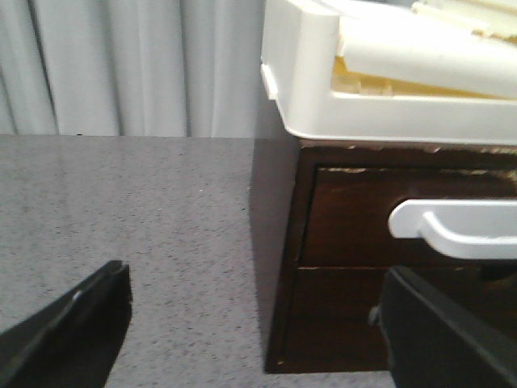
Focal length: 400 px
lateral move to align with the white handle (mm; count left as positive): -139
fingertip-to-drawer at (354, 200) distance (mm): 161
TCP advance needed to reach the white handle (mm): 143
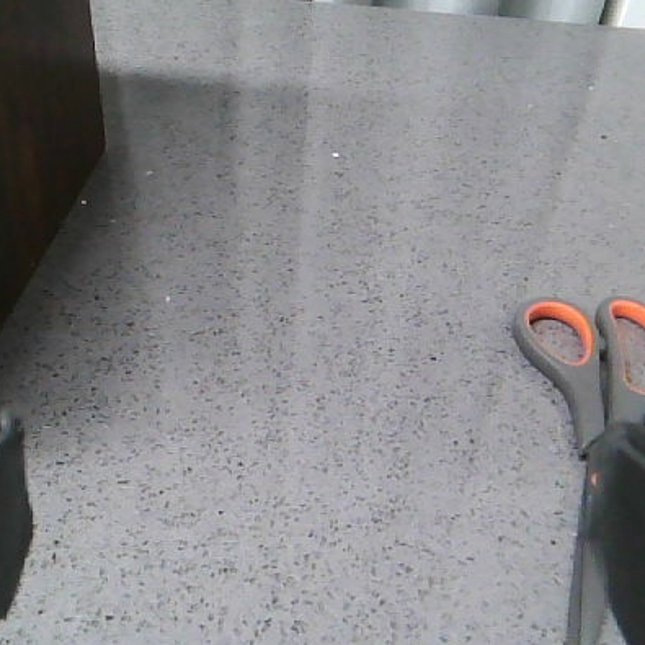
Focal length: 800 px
lateral move to align with the scissors (mm; positive means left): -124
TCP advance needed to reach the scissors (mm): 215
